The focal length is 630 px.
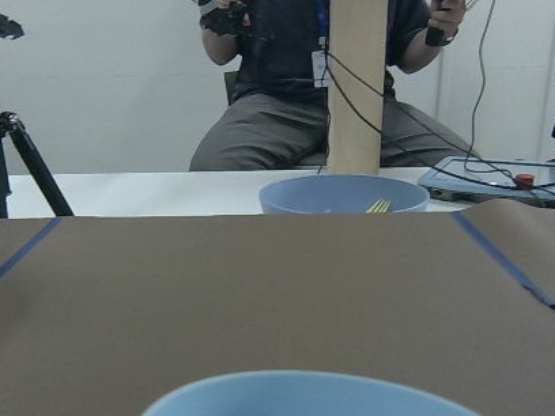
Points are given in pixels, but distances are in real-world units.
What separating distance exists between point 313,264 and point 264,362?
17.0 centimetres

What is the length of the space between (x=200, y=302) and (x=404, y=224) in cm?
26.0

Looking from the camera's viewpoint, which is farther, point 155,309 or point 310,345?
point 155,309

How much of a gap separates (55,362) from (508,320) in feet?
0.963

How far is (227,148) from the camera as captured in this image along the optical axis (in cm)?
139.6

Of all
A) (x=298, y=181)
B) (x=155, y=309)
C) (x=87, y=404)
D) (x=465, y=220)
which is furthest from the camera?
(x=298, y=181)

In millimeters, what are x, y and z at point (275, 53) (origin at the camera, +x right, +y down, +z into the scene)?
(-6, -370, 1552)

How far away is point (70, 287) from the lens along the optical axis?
0.486 metres

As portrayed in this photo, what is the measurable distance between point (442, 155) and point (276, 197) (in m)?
0.741

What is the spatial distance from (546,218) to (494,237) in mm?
97

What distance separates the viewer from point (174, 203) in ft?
3.637

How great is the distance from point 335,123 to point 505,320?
820 millimetres

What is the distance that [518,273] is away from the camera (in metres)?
0.506

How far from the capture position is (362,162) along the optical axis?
1.222m

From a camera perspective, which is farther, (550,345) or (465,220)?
(465,220)

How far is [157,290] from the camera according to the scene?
1.571 ft

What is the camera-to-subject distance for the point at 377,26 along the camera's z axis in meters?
1.167

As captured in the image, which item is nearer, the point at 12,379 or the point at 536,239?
the point at 12,379

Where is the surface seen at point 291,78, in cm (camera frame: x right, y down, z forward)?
(3.4, -31.0, 154.4)

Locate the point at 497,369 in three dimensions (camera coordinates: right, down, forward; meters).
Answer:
(0.126, 0.093, 0.363)

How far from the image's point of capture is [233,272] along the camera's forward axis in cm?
51.6

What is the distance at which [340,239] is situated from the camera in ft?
1.949

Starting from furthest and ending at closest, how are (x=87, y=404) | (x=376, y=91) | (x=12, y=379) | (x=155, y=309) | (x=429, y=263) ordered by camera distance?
(x=376, y=91), (x=429, y=263), (x=155, y=309), (x=12, y=379), (x=87, y=404)
